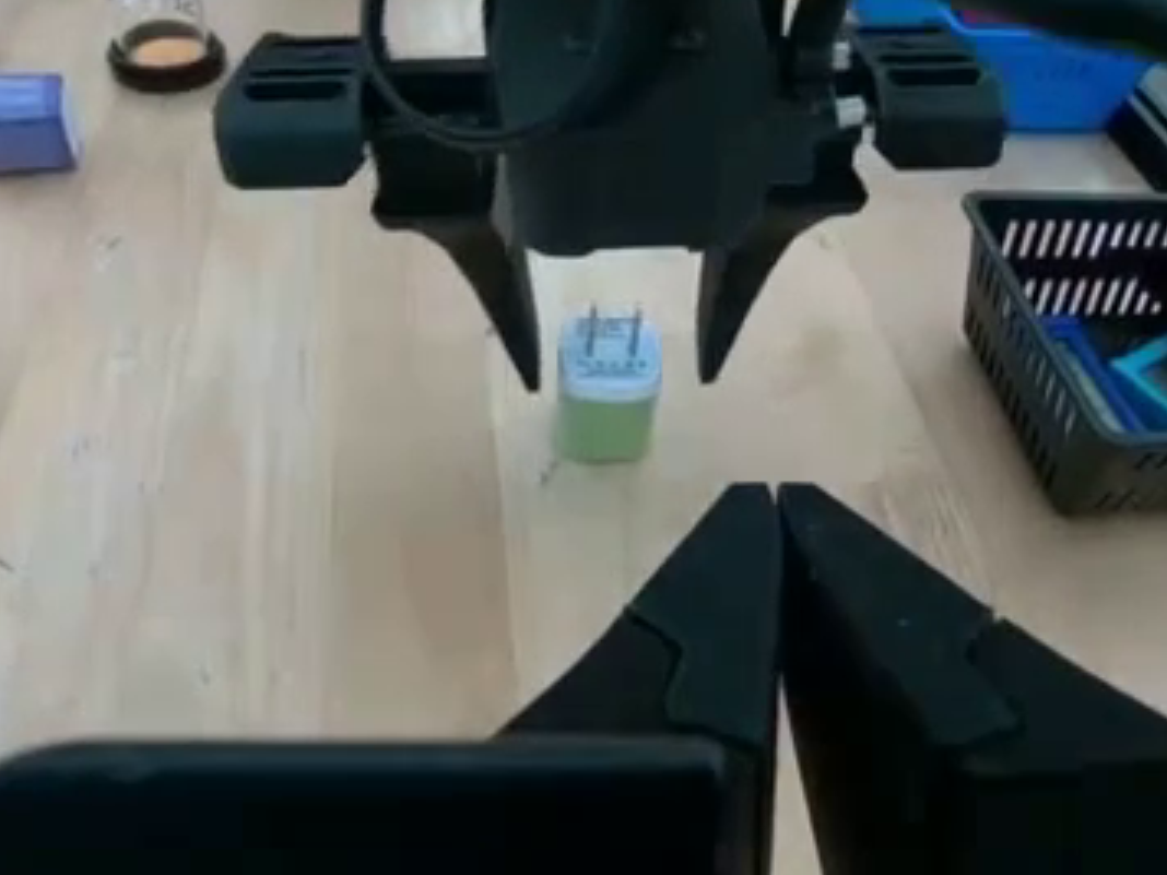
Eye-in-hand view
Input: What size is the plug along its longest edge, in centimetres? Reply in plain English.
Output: The overall length of the plug works out to 4.5 cm.
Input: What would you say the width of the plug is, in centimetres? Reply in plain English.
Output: A gripper closing on the plug needs an opening of about 2.9 cm.
